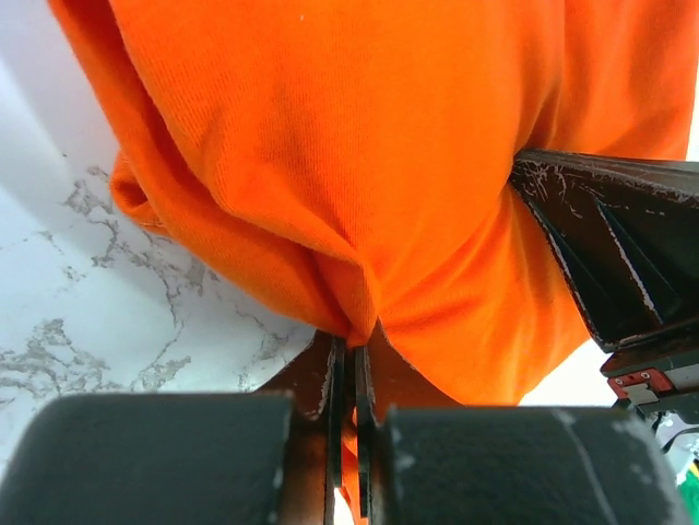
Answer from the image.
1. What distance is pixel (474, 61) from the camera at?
12.7 cm
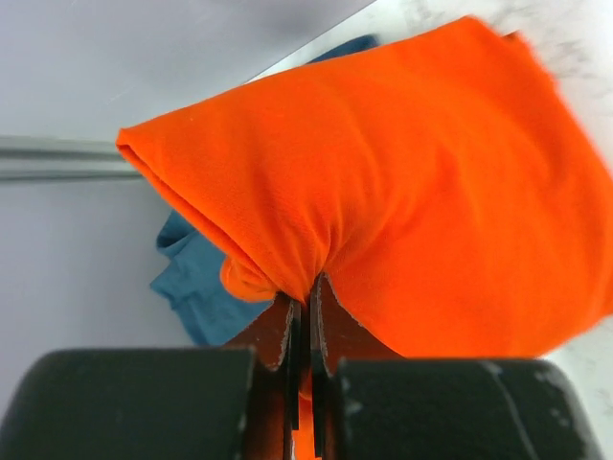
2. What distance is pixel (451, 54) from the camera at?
23.1 cm
